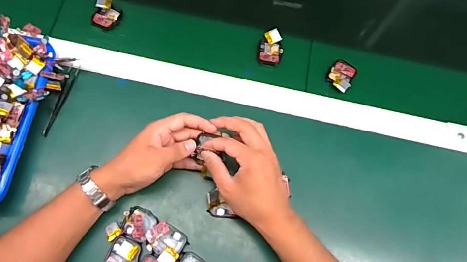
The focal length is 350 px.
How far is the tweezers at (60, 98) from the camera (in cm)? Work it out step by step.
Opposite edges: (76, 67), (44, 136)
Physical size across the line of sight ≈ 11.1 cm
Apparent size = sqrt((76 - 44)^2 + (136 - 67)^2) = 76 px
Distance from the camera = focal length * physical size / apparent size = 350 * 11.1 / 76 = 51.1 cm
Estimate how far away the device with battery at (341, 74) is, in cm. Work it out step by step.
Opposite edges: (348, 63), (334, 87)
Physical size across the line of sight ≈ 4.4 cm
Apparent size = sqrt((348 - 334)^2 + (87 - 63)^2) = 28 px
Distance from the camera = focal length * physical size / apparent size = 350 * 4.4 / 28 = 55.0 cm
